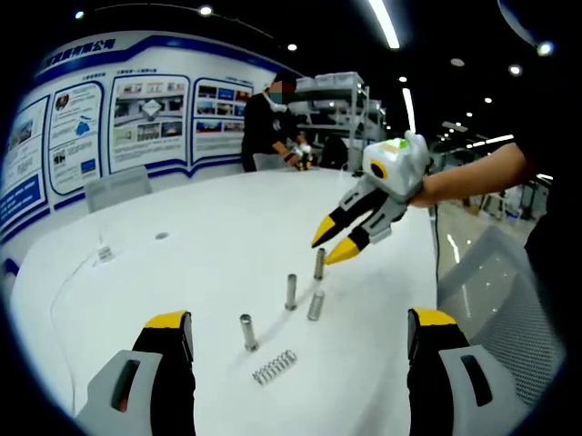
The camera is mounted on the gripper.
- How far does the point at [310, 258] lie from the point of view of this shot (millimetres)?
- Depth: 381 millimeters.
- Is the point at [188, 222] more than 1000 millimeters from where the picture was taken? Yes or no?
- No.
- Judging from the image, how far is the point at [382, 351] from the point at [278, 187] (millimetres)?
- 848 millimeters
